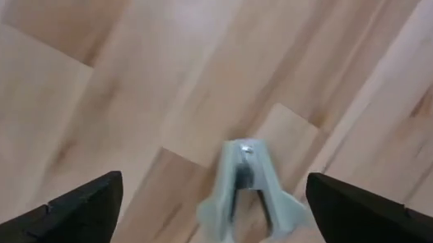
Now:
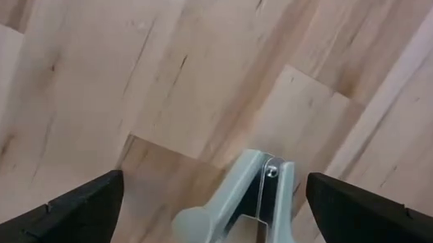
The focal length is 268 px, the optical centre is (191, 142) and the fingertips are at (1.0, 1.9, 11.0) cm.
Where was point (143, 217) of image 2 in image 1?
[163, 215]
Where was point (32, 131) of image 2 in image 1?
[87, 142]
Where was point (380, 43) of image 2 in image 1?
[340, 93]
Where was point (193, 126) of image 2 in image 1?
[207, 142]
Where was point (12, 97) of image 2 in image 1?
[76, 115]
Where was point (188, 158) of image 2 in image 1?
[202, 167]
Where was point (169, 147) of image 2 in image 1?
[190, 158]
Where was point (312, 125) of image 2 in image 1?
[292, 145]
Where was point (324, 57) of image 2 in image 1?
[303, 99]
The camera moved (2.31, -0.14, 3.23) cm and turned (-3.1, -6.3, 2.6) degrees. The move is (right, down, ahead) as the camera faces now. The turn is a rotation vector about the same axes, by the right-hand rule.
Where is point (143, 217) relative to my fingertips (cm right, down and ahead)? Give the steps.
In image 1: (163, 215)
Lens distortion: small
Corrected for the turn = (163, 215) rotated by (3.1, 6.3, -2.6) degrees = (196, 200)
Disparity in x = 196 − 143 = 53 px
Pixels from centre = 196 − 191 = 5 px
Depth = (focal length × move right − pixels from centre × move ahead) / disparity = (268 × 2.31 − 5 × 3.23) / 53 = (619.08 − 16.15) / 53 = 602.93 / 53 = 11.4 cm
Right of the camera = (x − centre x) × depth / focal length = (143 − 191) × 11.4 / 268 = -2.0 cm
Down from the camera = (y − centre y) × depth / focal length = (217 − 142) × 11.4 / 268 = 3.2 cm
From the fingertips = (right, down, depth) − fingertips = (-2.0, 3.2, 11.4) − (1.0, 1.9, 11.0) = (-3.0, 1.3, 0.4) cm
Would closing now pinch that exact spot? maybe
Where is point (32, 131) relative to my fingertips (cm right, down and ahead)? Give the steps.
In image 1: (87, 142)
Lens distortion: small
Corrected for the turn = (87, 142) rotated by (3.1, 6.3, -2.6) degrees = (119, 132)
Disparity in x = 119 − 32 = 87 px
Pixels from centre = 119 − 191 = -72 px
Depth = (focal length × move right − pixels from centre × move ahead) / disparity = (268 × 2.31 − (-72) × 3.23) / 87 = (619.08 − (-232.56)) / 87 = 851.64 / 87 = 9.8 cm
Right of the camera = (x − centre x) × depth / focal length = (32 − 191) × 9.8 / 268 = -5.8 cm
Down from the camera = (y − centre y) × depth / focal length = (131 − 142) × 9.8 / 268 = -0.4 cm
From the fingertips = (right, down, depth) − fingertips = (-5.8, -0.4, 9.8) − (1.0, 1.9, 11.0) = (-6.8, -2.3, -1.2) cm
Would closing now pinch that exact spot? no
